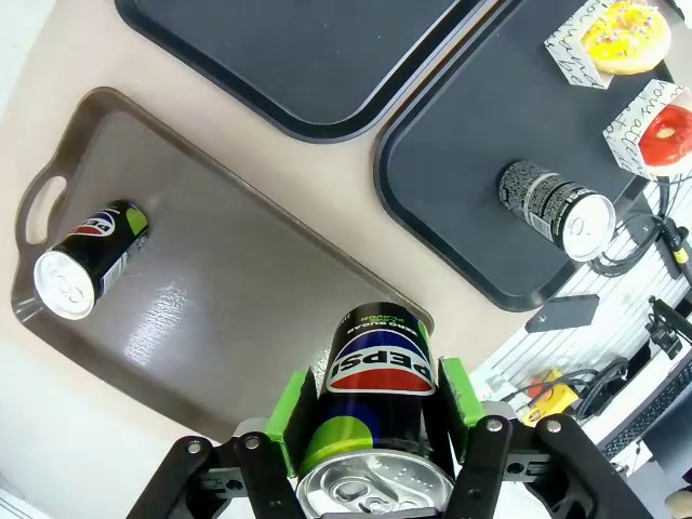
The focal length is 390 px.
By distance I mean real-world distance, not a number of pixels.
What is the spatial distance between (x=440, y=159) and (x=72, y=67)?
340 millimetres

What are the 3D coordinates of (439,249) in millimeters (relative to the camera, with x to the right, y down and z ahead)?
(88, -15, 362)

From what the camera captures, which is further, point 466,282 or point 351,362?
point 466,282

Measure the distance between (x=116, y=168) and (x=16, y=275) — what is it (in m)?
0.170

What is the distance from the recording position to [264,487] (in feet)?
0.291

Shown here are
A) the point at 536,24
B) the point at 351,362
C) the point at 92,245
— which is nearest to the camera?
the point at 351,362

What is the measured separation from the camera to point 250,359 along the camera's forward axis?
0.403 m

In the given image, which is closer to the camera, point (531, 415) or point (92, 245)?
point (92, 245)

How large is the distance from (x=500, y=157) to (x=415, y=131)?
86 millimetres

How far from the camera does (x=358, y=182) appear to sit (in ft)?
1.087

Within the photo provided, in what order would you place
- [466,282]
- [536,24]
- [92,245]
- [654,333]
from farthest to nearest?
[654,333]
[466,282]
[536,24]
[92,245]

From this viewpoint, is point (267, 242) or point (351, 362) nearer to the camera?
point (351, 362)

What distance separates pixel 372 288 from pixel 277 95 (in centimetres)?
19.8

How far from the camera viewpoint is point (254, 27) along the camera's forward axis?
10.32 inches

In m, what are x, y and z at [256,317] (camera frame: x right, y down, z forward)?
(-0.088, 0.052, 0.380)

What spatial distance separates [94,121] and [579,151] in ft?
1.496

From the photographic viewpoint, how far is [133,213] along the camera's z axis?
0.298 meters

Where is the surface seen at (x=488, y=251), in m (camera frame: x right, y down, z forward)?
(0.143, -0.014, 0.376)

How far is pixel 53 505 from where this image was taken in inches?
21.98

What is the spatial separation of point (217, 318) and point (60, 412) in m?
0.322

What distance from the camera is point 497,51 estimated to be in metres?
0.288

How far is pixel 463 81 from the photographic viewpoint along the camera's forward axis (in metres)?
0.299

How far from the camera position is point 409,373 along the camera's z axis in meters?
0.142
